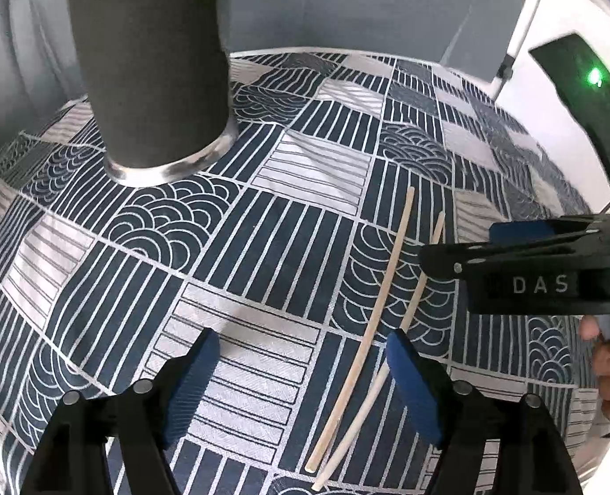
Operator: Estimate how far from the lens point x=317, y=251 is.
Robot: approx. 0.154 m
Operator: what depth is point x=182, y=416 at
Robot: approx. 0.067 m
Operator: Is point x=420, y=204 further back in the scene than point x=245, y=95? Return a boolean.
Robot: false
Operator: Please tell me whether point x=337, y=226 or point x=425, y=379 is farther from the camera.
Robot: point x=337, y=226
Operator: Depth of point x=142, y=294 from the viewer?
Robot: approx. 0.124 m
Operator: Now find how far point x=182, y=416 is from point x=245, y=95.
Robot: approx. 0.273 m
Operator: How far from point x=337, y=226 is point x=142, y=294?
Robot: approx. 0.120 m
